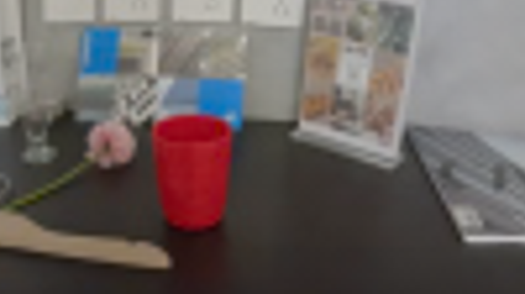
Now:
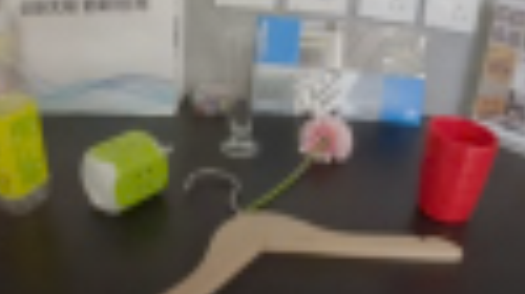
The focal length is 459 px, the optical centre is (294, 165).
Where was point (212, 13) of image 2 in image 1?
[43, 29]
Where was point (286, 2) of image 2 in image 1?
[103, 13]
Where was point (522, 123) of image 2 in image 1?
[352, 122]
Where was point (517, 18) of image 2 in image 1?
[337, 4]
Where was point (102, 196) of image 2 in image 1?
out of view
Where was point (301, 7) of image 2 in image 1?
[118, 17]
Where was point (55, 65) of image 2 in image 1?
out of view
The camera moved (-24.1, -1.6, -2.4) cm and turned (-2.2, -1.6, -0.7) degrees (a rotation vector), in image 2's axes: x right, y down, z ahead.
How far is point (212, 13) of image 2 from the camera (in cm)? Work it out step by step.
Same point in image 1: (43, 29)
Lens distortion: too large to triangulate
Estimated depth ≈ 62.6 cm
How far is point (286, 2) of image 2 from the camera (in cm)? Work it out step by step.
Same point in image 1: (103, 13)
Lens distortion: too large to triangulate
Estimated depth ≈ 62.0 cm
